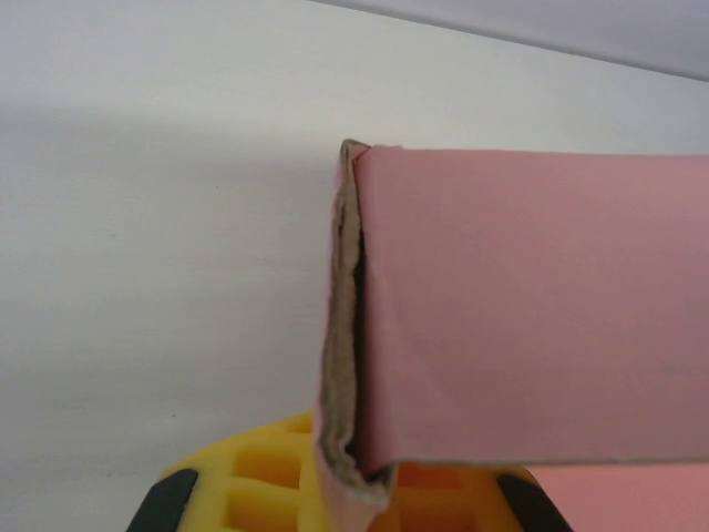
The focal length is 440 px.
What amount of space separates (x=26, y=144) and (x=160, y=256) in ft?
0.34

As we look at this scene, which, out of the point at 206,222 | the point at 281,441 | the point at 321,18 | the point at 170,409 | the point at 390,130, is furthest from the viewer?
the point at 321,18

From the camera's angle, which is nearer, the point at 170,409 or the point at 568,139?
the point at 170,409

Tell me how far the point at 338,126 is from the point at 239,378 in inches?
7.49

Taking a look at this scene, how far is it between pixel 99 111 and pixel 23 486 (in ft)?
0.68

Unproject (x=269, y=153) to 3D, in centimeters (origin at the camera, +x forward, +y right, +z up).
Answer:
(28.2, -5.3, 7.3)

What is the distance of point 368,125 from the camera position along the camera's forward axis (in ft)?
1.05

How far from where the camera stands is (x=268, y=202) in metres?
0.26

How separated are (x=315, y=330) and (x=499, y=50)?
0.35 meters

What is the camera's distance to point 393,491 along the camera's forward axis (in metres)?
0.06

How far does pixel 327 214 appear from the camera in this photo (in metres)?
0.27

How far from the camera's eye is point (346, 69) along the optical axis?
0.35m

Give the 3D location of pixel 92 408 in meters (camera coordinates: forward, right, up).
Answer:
(0.185, -0.111, -0.061)

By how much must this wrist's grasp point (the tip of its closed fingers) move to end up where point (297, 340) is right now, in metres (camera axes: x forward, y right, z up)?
(0.131, -0.029, -0.004)

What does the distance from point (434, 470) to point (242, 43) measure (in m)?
0.34

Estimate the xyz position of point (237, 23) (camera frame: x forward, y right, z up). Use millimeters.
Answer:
(340, -89, 191)

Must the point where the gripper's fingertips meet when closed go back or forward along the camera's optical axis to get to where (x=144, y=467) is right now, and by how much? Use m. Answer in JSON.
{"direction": "forward", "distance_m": 0.087}

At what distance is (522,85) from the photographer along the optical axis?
40.3 centimetres

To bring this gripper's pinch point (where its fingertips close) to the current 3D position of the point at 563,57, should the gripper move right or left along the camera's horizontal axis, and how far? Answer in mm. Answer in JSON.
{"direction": "right", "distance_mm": 222}

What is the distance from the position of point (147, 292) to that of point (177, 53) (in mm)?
188

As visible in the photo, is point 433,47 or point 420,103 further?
point 433,47

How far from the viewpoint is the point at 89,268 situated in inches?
8.43

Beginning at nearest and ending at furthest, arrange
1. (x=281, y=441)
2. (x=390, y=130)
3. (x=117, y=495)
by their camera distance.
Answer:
(x=281, y=441)
(x=117, y=495)
(x=390, y=130)

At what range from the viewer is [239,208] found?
0.837 ft

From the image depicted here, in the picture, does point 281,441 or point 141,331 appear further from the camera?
point 141,331

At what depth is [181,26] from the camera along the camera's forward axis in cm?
32.2

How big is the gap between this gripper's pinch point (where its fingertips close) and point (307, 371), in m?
0.13
